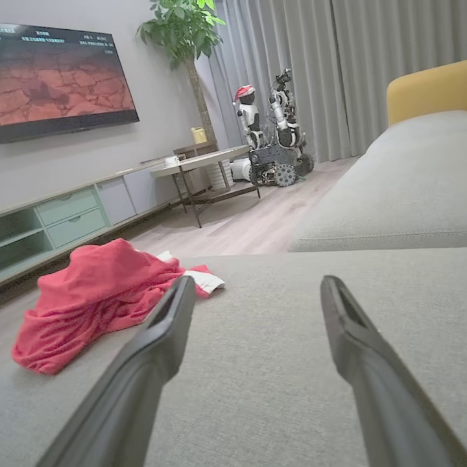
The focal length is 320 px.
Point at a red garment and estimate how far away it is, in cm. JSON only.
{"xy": [102, 294], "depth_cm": 40.5}
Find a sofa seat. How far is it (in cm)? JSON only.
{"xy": [442, 189], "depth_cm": 67.4}
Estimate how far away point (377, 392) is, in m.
0.068
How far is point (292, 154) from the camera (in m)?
3.039
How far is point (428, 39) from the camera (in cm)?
284.0
